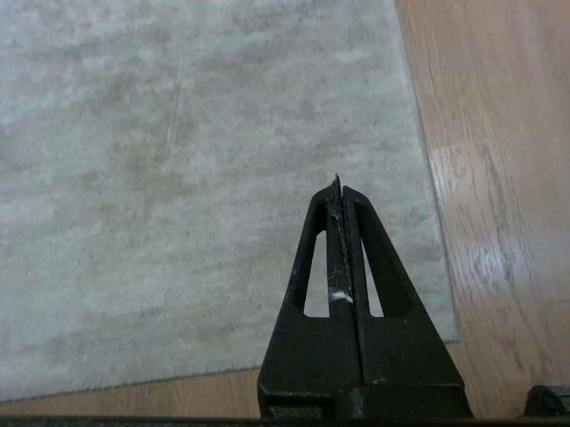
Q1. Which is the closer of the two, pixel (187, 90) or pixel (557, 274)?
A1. pixel (557, 274)

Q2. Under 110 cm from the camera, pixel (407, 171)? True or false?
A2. True

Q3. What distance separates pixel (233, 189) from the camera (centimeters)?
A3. 70.3

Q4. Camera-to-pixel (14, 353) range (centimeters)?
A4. 70.3

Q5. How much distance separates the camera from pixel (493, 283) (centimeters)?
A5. 62.4

